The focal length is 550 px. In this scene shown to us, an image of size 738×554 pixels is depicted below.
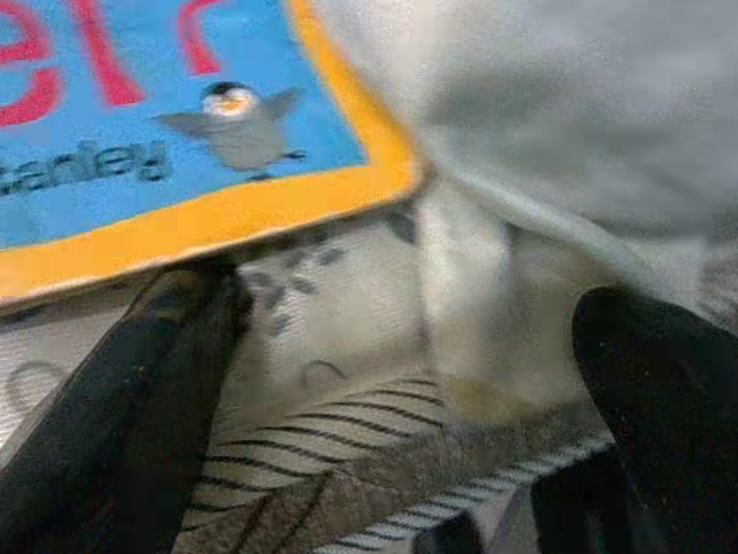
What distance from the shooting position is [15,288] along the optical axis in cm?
7.8

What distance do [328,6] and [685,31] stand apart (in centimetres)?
5.2

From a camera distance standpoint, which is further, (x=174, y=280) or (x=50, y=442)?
(x=174, y=280)

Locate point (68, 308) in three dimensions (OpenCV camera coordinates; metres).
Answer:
(-0.047, 0.005, 0.085)

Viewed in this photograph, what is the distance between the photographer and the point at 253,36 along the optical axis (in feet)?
0.311

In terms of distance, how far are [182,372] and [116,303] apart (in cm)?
2.2

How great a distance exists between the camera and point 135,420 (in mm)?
61

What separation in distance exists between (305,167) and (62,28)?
1.80 inches

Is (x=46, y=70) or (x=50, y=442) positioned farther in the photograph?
(x=46, y=70)

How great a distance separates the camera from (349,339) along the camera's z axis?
0.095 metres

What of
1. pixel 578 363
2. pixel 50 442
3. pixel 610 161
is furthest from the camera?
pixel 578 363

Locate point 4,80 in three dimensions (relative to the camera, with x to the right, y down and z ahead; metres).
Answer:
(-0.057, -0.031, 0.085)

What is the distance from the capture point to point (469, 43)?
2.59 inches

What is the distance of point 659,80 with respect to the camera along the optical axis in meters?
0.067

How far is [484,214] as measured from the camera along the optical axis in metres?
0.092

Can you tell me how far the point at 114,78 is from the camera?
0.089 metres

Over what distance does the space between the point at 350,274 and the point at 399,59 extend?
38 millimetres

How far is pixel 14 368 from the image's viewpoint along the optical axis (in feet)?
0.275

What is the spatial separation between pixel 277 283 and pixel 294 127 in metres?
0.026

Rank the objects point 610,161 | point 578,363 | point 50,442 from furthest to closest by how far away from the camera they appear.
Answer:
point 578,363 > point 610,161 > point 50,442

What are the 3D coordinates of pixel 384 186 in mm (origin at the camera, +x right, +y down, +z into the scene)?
(2, -15, 91)

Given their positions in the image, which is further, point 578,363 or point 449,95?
point 578,363

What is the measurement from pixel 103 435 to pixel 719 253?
4.17 inches
